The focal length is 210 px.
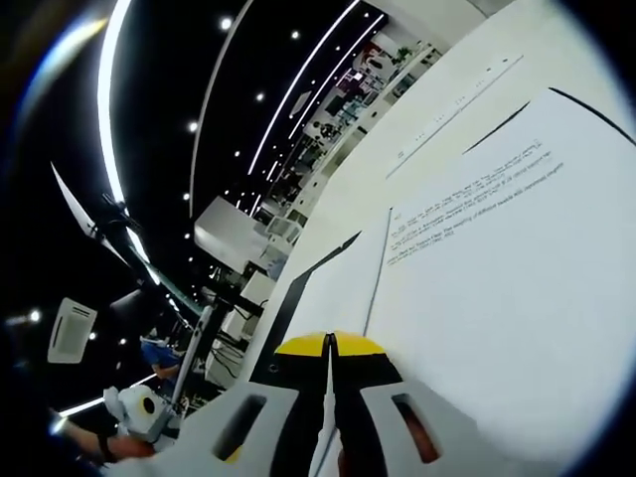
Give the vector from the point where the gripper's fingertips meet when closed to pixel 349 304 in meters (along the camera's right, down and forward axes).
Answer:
(0.017, -0.005, 0.062)

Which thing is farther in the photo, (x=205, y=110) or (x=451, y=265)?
(x=205, y=110)

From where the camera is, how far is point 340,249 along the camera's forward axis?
0.31 metres

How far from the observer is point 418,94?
45.2 cm

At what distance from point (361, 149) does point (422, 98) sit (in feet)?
1.12

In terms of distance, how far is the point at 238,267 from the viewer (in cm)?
437.5

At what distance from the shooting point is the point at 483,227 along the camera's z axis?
0.312 feet

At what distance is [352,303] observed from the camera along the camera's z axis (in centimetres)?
18.3

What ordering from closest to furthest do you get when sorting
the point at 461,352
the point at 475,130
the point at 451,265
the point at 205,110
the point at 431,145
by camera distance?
the point at 461,352 → the point at 451,265 → the point at 475,130 → the point at 431,145 → the point at 205,110

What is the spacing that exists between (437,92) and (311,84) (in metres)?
6.23

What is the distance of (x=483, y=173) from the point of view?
0.11 metres

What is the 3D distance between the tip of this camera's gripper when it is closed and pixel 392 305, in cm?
4.6

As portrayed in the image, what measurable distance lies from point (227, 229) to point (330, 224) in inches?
170.74

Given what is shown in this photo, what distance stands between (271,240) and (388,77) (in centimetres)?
388.2

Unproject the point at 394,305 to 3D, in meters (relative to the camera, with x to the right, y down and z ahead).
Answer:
(0.045, 0.042, 0.131)

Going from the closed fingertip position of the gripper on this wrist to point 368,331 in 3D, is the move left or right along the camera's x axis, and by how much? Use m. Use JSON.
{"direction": "right", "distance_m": 0.026}

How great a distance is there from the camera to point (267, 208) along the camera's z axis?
4.83m

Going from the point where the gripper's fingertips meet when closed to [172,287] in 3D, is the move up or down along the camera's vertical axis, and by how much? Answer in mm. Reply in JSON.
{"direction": "down", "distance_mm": 37}

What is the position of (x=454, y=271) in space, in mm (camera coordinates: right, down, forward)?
(72, 16, 101)

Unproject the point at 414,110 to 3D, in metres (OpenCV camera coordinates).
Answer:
(0.210, -0.313, 0.393)

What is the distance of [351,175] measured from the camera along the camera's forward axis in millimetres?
584

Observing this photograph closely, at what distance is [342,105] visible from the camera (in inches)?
179.53

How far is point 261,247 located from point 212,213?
150.6cm

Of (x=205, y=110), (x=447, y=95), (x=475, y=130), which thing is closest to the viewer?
(x=475, y=130)

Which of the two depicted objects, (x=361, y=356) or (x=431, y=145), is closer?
(x=361, y=356)

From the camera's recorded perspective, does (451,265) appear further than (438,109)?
No
